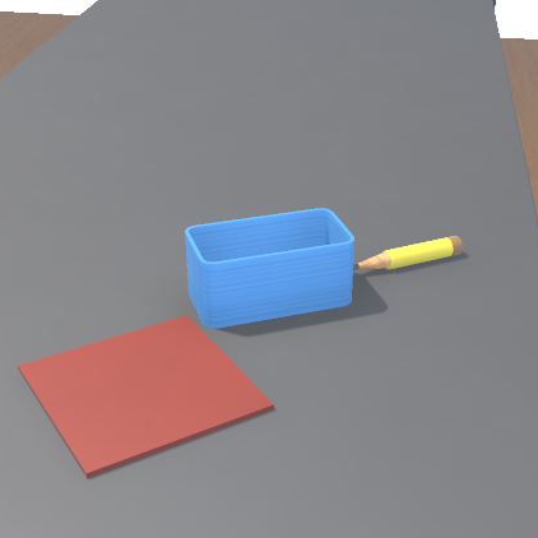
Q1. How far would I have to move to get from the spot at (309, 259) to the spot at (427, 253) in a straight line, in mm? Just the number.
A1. 111

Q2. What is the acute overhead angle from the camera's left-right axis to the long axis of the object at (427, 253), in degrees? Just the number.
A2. 23

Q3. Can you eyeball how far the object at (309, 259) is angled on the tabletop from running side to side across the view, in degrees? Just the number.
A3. 18

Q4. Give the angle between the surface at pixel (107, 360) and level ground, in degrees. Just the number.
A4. 0

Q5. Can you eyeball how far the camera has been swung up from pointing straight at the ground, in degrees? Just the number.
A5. 61

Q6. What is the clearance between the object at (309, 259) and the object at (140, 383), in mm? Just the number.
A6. 6

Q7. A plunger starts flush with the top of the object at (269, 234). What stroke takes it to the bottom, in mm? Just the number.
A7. 44

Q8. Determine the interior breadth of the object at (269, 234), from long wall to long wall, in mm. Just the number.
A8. 49

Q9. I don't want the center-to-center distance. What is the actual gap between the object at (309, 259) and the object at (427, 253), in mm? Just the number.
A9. 8

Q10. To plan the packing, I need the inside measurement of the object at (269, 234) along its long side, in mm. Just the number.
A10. 96

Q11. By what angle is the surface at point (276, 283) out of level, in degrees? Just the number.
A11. 90

